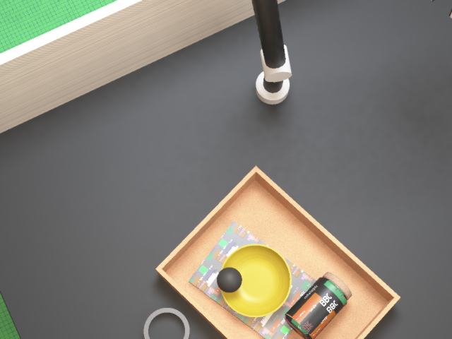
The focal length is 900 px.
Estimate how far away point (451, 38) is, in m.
2.036
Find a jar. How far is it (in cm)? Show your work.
Pixel: (318, 306)
Opposite edges: (295, 331), (341, 280)
Size in the image = √((341 - 295)² + (331 - 280)²) = 69 px
True size ≈ 13.9 cm
Depth = focal length · true size / size in the image = 900 · 13.9 / 69 = 181.3 cm
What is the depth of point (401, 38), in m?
2.036
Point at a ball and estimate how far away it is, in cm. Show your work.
Pixel: (229, 280)
Opposite edges: (229, 267), (229, 292)
Size in the image = 292 - 267 = 25 px
True size ≈ 5.1 cm
Depth = focal length · true size / size in the image = 900 · 5.1 / 25 = 183.6 cm
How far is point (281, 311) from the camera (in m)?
1.865
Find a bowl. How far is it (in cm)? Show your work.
Pixel: (258, 280)
Opposite edges: (256, 244), (256, 316)
Size in the image = 316 - 244 = 72 px
True size ≈ 14.9 cm
Depth = focal length · true size / size in the image = 900 · 14.9 / 72 = 186.2 cm
